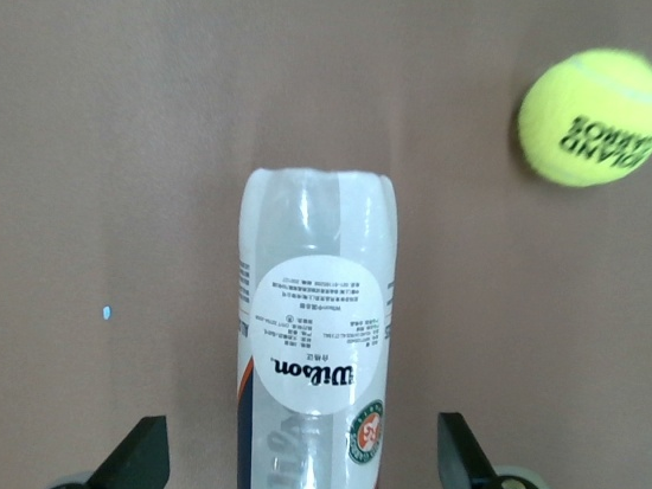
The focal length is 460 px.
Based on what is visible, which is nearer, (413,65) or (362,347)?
(362,347)

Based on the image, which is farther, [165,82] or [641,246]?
[641,246]

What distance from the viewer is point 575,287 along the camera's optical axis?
0.29 m

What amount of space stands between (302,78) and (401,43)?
5.8cm

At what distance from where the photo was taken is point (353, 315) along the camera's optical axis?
7.60 inches

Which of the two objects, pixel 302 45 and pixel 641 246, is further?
pixel 641 246

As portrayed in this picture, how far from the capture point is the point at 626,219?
0.940 feet

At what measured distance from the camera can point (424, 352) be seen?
277 millimetres

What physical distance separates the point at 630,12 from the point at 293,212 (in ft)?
0.80

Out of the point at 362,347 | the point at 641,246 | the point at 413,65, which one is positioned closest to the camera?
the point at 362,347

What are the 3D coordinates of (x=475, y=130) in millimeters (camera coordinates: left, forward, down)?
(-87, 264, -66)

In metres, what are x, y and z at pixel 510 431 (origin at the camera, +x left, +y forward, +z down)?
(-0.121, 0.293, 0.123)

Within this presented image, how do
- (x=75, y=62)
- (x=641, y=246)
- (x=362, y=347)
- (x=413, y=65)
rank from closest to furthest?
(x=362, y=347) → (x=75, y=62) → (x=413, y=65) → (x=641, y=246)

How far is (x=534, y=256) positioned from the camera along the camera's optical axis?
0.919 ft

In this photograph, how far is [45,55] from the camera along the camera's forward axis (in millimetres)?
227

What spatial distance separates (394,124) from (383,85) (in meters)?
0.02

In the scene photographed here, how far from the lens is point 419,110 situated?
258 millimetres

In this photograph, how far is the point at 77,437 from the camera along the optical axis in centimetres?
25.2

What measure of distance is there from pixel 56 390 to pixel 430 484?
0.23m

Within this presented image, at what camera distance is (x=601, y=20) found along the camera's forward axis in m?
0.27

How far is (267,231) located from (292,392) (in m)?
0.07

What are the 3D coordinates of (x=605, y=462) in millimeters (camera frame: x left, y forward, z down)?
(-194, 308, 151)

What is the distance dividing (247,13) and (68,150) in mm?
115
